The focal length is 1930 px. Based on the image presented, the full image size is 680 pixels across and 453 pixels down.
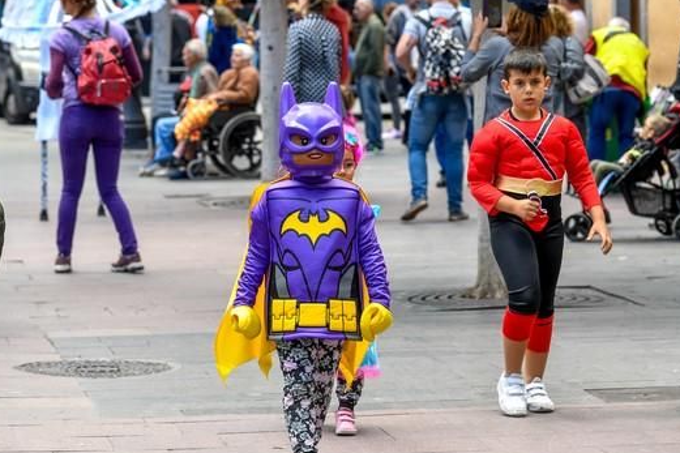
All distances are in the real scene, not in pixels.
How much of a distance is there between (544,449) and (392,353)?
2370 millimetres

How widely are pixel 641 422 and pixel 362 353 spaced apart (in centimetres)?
157

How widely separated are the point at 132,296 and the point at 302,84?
9.11ft

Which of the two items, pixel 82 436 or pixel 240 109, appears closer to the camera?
pixel 82 436

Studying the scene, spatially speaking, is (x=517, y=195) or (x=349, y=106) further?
(x=349, y=106)

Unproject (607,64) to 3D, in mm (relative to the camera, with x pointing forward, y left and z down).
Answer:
(17402, -2409, -1457)

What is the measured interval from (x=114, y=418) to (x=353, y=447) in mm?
1141

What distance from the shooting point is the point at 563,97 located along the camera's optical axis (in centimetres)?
1469

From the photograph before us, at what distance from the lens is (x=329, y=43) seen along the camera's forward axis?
14.1 meters

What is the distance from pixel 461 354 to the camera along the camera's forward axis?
9572mm

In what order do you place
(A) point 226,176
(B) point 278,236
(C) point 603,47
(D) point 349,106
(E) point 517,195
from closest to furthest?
(B) point 278,236
(E) point 517,195
(D) point 349,106
(C) point 603,47
(A) point 226,176

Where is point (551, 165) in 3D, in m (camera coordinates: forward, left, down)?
(8.04, -0.88, -0.26)

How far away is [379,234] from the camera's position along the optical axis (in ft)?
49.6

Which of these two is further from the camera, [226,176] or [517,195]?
[226,176]

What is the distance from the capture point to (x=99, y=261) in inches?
541

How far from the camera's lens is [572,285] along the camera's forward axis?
12.2 m

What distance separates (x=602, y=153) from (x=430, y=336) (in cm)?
822

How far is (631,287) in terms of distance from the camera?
39.5 feet

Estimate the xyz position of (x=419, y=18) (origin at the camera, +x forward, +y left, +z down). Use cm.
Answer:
(1649, -68, -177)

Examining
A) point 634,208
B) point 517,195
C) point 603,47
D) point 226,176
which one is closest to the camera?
point 517,195

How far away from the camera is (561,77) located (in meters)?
14.4

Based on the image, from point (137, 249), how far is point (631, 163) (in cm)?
400

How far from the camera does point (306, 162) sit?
6.47m
